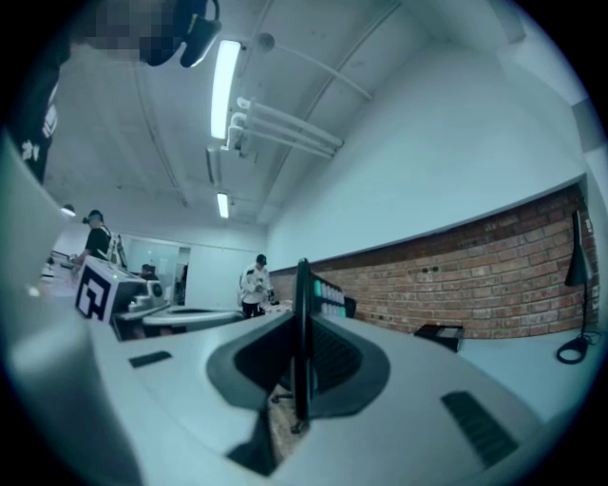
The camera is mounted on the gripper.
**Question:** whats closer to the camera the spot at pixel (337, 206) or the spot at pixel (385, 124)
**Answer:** the spot at pixel (385, 124)

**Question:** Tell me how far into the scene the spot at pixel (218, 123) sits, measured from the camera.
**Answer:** roughly 4.0 ft

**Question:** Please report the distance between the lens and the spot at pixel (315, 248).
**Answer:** roughly 5.9 ft

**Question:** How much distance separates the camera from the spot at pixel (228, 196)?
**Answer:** roughly 9.6 ft

